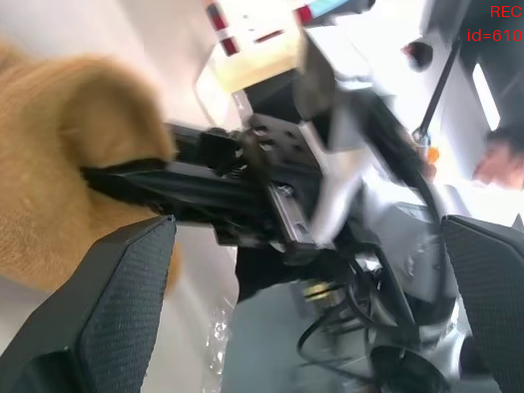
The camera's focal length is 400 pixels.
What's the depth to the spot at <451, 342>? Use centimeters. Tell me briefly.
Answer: Around 28.5 cm.
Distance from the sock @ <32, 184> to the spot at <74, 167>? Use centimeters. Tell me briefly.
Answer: 2.2 cm or so.
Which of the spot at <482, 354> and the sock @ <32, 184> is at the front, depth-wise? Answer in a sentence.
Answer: The spot at <482, 354> is closer to the camera.
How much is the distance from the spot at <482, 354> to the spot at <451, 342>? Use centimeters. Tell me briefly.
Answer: Roughly 23.7 cm.
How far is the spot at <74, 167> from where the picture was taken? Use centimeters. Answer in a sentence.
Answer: It's about 13.5 cm away.
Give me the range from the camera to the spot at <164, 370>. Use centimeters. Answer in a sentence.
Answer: I'd say 17.7 cm.
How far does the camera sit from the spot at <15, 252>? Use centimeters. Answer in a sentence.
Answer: I'd say 10.8 cm.
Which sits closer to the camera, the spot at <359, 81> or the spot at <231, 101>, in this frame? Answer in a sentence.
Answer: The spot at <359, 81> is closer to the camera.
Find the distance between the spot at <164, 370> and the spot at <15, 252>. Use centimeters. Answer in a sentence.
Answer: My estimate is 9.7 cm.
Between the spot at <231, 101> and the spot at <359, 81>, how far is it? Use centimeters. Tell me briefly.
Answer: Somewhere around 35.2 cm.
